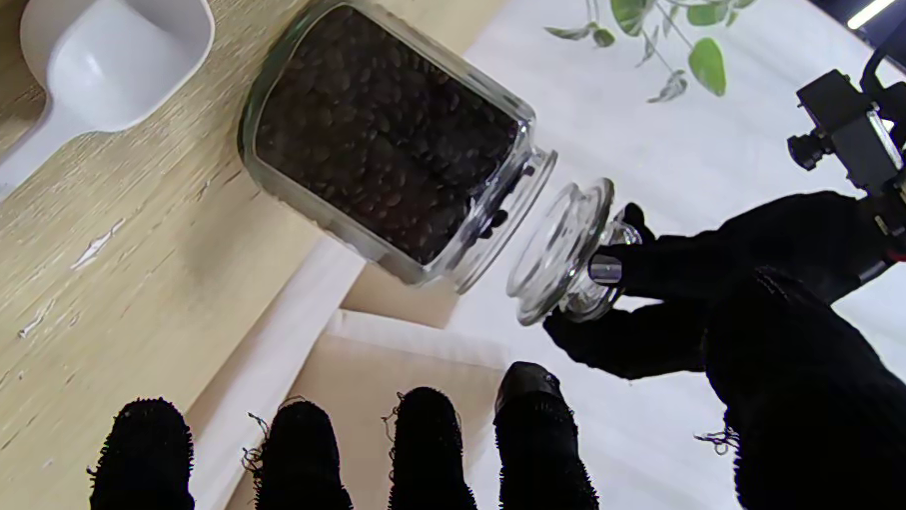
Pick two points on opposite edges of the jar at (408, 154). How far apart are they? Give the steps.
True size ≈ 14.3 cm
Edges: (266, 59), (517, 227)
Size in the image = sqrt((517 - 266)^2 + (227 - 59)^2) = 302 px
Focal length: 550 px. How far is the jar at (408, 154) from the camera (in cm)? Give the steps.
Distance from the camera = focal length * true size / size in the image = 550 * 14.3 / 302 = 26.0 cm
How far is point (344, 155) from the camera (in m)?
0.26
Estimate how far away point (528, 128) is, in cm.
26.9
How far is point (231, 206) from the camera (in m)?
0.32
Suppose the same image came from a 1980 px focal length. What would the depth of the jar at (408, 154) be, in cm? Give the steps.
Distance from the camera = focal length * true size / size in the image = 1980 * 14.3 / 302 = 93.8 cm
